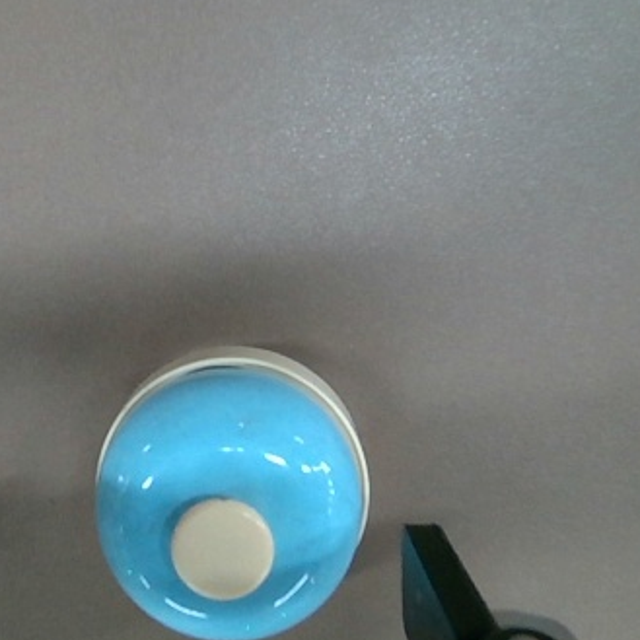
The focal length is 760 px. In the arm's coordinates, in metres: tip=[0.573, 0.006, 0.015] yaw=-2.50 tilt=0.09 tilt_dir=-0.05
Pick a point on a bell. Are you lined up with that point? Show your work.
Bell: at (230, 522)
Spot straight below the gripper: (179, 541)
Gap right in the picture ≈ 0.012 m
Gap up in the picture ≈ 0.011 m
Picture right, in the arm's axes = (cos(yaw), sin(yaw)) = (cos(-2.50), sin(-2.50)) = (-0.801, -0.598)
Picture up, in the arm's axes = (-sin(yaw), cos(yaw)) = (0.598, -0.801)
Move = gap right × picture right + gap up × picture up = 0.012 × (-0.801, -0.598) + 0.011 × (0.598, -0.801) = (-0.003, -0.016) m
Goal = tip + move = (0.573, 0.006) + (-0.003, -0.016) = (0.570, -0.010) m
Length of the move = √((-0.003)² + (-0.016)²) = 0.016 m
Lined up (within 0.02 m)? 0.016 < 0.02, so yes
